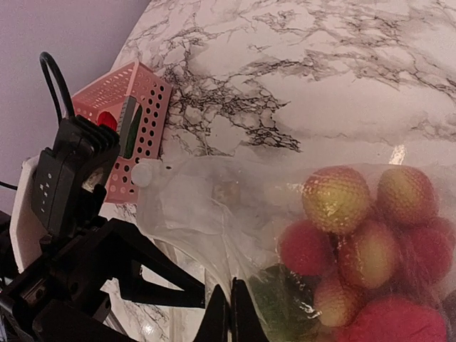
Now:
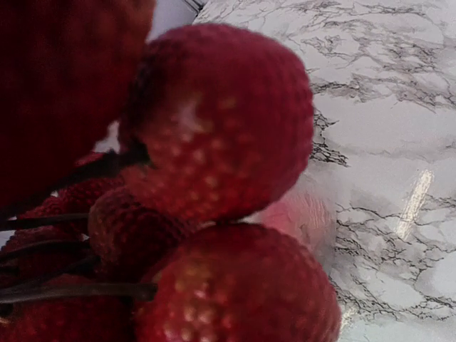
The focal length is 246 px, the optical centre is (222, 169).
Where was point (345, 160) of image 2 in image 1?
[297, 145]
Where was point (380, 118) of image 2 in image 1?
[335, 97]
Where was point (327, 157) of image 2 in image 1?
[278, 141]
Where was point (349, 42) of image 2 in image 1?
[304, 16]
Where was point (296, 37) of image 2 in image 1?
[248, 14]
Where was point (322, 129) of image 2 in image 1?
[272, 111]
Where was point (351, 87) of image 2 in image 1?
[304, 65]
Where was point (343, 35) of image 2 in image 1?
[297, 10]
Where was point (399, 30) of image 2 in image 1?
[359, 2]
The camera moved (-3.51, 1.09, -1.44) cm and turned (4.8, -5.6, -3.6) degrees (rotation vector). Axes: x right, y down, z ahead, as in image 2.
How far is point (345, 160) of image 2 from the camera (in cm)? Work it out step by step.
In image 1: (297, 145)
Lens distortion: too large to triangulate
Estimated depth: about 24.8 cm
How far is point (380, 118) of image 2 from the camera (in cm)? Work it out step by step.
In image 1: (335, 97)
Lens distortion: too large to triangulate
Estimated depth: about 23.2 cm
